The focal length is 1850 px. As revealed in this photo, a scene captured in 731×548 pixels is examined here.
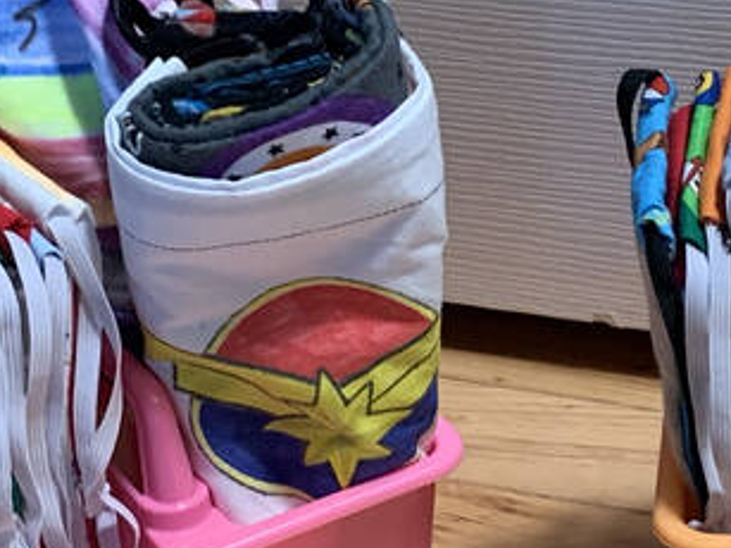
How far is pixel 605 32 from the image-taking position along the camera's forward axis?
1.22 m

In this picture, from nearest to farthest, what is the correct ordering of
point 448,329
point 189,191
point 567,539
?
1. point 189,191
2. point 567,539
3. point 448,329

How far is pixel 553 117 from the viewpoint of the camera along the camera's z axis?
127cm

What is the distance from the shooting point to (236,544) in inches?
38.3

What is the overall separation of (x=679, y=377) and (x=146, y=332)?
28 cm

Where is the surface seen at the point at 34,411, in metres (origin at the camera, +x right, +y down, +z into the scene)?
(-0.16, 0.07, 0.92)

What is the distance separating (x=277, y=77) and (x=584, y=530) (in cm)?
42

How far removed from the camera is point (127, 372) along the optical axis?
1.01m

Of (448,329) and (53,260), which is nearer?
(53,260)

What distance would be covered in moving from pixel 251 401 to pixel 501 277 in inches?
16.7

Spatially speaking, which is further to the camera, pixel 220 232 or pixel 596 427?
pixel 596 427

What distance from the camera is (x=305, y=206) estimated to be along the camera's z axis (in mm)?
914

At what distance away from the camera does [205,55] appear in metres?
0.99

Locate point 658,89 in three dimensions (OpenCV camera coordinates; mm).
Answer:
(163, -103, 1026)

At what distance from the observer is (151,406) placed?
0.99 m

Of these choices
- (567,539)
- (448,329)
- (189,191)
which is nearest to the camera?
(189,191)

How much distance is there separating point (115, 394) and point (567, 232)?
1.50 feet

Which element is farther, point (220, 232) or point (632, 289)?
point (632, 289)

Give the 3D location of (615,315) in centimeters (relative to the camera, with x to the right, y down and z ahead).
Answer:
(18, 3, 134)

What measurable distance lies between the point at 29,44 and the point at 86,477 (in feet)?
0.80

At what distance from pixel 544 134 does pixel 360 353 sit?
1.19 ft

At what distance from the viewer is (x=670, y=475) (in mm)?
998

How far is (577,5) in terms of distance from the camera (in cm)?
122
